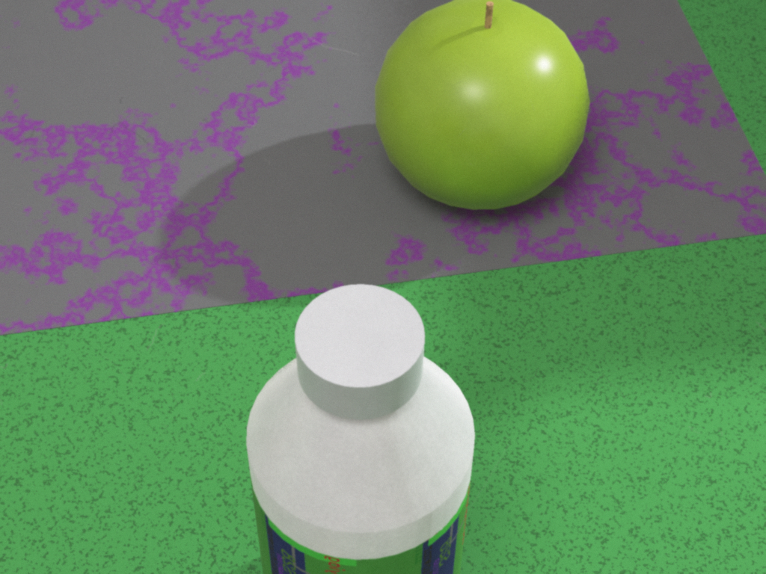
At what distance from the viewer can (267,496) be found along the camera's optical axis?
0.329 m

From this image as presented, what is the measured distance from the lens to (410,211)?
514 mm

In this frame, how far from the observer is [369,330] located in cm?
30.9

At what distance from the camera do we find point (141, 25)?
0.584 m

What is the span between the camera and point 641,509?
432 mm

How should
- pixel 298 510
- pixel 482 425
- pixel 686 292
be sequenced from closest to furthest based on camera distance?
pixel 298 510
pixel 482 425
pixel 686 292

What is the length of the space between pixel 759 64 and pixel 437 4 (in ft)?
0.468

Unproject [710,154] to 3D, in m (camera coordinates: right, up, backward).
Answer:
(0.131, 0.053, -0.535)

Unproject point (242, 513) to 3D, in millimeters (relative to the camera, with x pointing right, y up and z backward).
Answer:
(-45, -73, -429)

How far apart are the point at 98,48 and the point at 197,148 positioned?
0.077m

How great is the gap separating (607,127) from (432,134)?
0.108 meters

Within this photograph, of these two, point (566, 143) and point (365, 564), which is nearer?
point (365, 564)

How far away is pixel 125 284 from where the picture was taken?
49.0cm

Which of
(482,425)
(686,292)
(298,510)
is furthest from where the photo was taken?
(686,292)

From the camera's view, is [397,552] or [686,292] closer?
[397,552]

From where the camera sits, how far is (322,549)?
1.084 ft

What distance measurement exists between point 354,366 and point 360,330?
0.010 metres

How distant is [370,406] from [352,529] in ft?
0.115

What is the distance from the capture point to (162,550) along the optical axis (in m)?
0.421

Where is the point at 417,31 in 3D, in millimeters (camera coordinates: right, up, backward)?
(13, 92, -479)

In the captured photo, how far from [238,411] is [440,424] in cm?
14.5

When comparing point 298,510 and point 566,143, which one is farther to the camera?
point 566,143

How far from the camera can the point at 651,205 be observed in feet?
1.696
